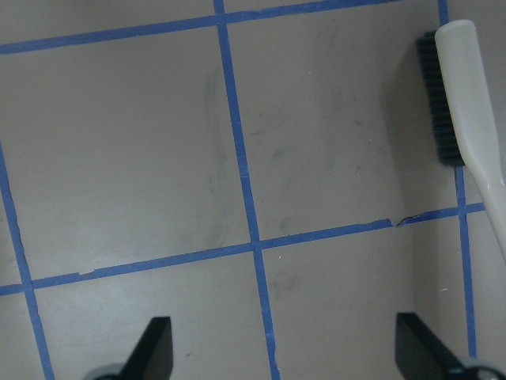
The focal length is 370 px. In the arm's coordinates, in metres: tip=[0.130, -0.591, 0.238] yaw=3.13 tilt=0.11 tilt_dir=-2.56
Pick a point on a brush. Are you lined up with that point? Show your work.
Brush: pixel (462, 103)
Where the gripper would land: (248, 235)
Error right in the image ~ 0.204 m
Error up in the image ~ 0.127 m
Image right, in the arm's axes = (cos(yaw), sin(yaw)) = (cos(3.13), sin(3.13)) = (-1.000, 0.012)
Image up, in the arm's axes = (-sin(yaw), cos(yaw)) = (-0.012, -1.000)
Move = error right * image right + error up * image up = 0.204 * (-1.000, 0.012) + 0.127 * (-0.012, -1.000) = (-0.206, -0.125) m
New position = tip + move = (0.130, -0.591) + (-0.206, -0.125) = (-0.076, -0.716) m
Length of the move = sqrt((-0.206)**2 + (-0.125)**2) = 0.241 m
Lined up (within 0.02 m)? 0.241 >= 0.02, so no
